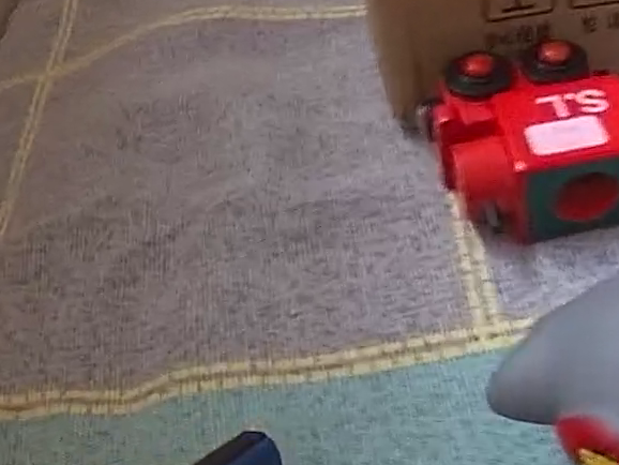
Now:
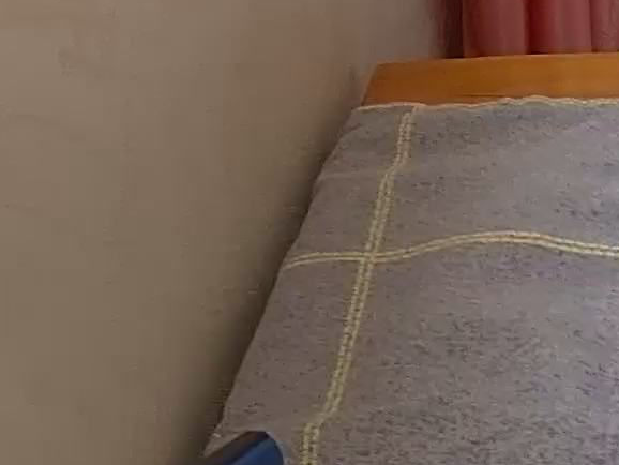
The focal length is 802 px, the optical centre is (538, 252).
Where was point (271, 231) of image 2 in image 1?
out of view
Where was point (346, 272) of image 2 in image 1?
[23, 94]
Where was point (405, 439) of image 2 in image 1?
[69, 256]
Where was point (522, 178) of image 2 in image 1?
out of view
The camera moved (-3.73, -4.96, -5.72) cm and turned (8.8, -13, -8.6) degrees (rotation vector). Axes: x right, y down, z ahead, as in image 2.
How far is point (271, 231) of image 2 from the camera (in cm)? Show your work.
Match in image 1: out of view, so can't triangulate
Estimated depth ≈ 37.5 cm
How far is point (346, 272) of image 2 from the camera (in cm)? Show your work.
Match in image 1: (23, 94)
Lens distortion: too large to triangulate
Estimated depth ≈ 35.2 cm
